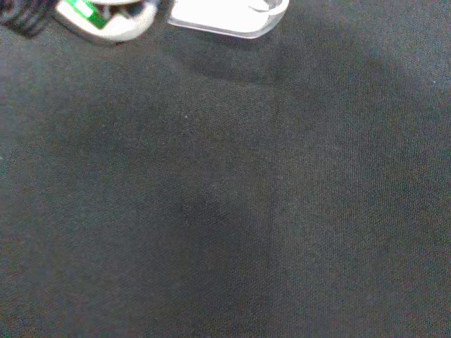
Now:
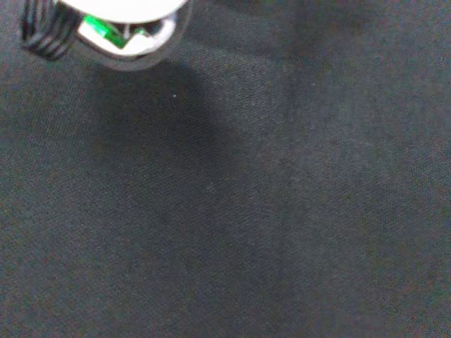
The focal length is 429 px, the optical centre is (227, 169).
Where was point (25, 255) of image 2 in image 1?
[81, 237]
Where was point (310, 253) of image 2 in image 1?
[292, 232]
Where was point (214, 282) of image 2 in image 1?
[219, 255]
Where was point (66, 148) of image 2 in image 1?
[107, 159]
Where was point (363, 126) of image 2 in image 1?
[334, 135]
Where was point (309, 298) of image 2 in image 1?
[291, 265]
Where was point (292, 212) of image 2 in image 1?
[278, 202]
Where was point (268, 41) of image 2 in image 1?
[258, 71]
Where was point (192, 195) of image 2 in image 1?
[201, 191]
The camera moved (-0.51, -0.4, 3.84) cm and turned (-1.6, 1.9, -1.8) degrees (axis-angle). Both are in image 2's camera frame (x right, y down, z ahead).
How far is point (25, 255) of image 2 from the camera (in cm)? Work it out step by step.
Same point in image 1: (81, 237)
Lens distortion: small
With the camera's turn undone = (81, 237) rotated by (1.6, -1.9, 1.8) degrees = (64, 221)
Shift in x = 64 − 25 = 39 px
Pixels from centre = 64 − 227 = -163 px
Depth = (focal length × move right − pixels from centre × move ahead) / shift = (429 × (-0.51) − (-163) × 3.84) / 39 = (-218.79 − (-625.92)) / 39 = 407.13 / 39 = 10.4 cm
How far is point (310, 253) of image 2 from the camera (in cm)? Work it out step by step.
Same point in image 1: (292, 232)
Lens distortion: small
With the camera's turn undone = (292, 232) rotated by (1.6, -1.9, 1.8) degrees = (275, 221)
Shift in x = 275 − 310 = -35 px
Pixels from centre = 275 − 227 = 48 px
Depth = (focal length × move right − pixels from centre × move ahead) / shift = (429 × (-0.51) − 48 × 3.84) / (-35) = (-218.79 − 184.32) / (-35) = -403.11 / (-35) = 11.5 cm
